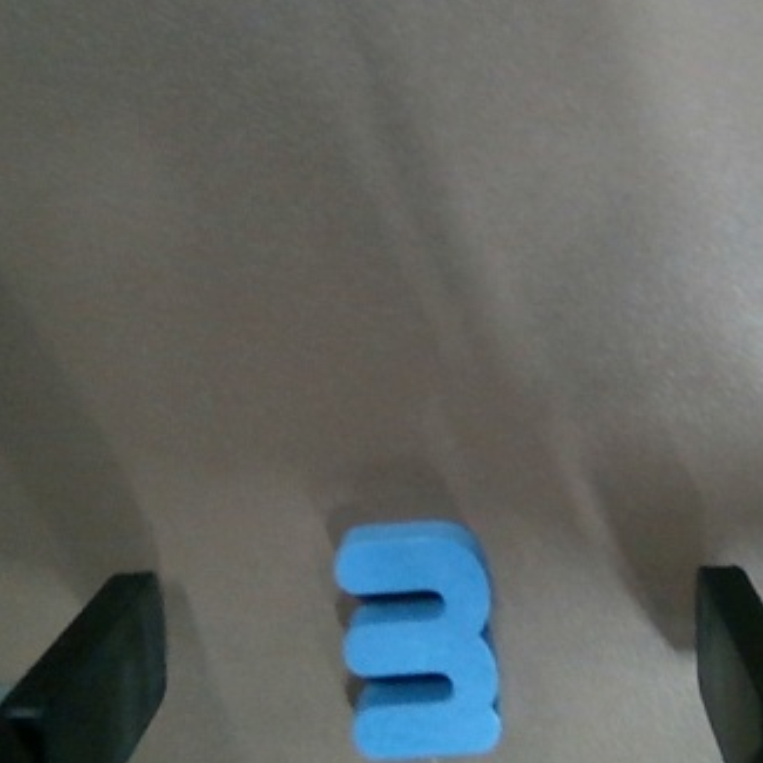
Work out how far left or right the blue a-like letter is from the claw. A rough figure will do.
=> My estimate is 1 mm left.
